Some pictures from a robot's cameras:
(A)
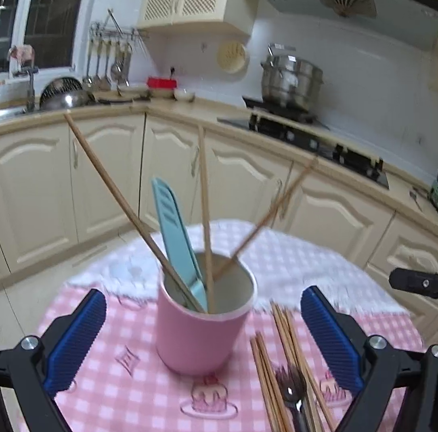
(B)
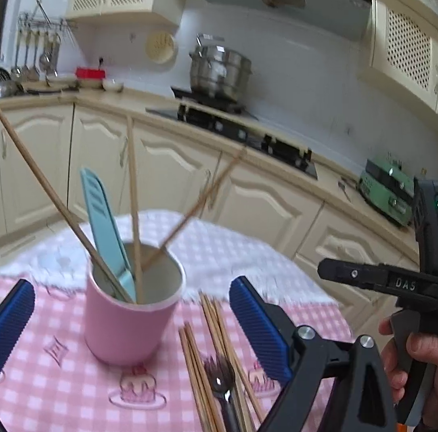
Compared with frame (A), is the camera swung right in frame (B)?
Yes.

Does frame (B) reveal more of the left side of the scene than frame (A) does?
No.

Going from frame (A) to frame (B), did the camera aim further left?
No.

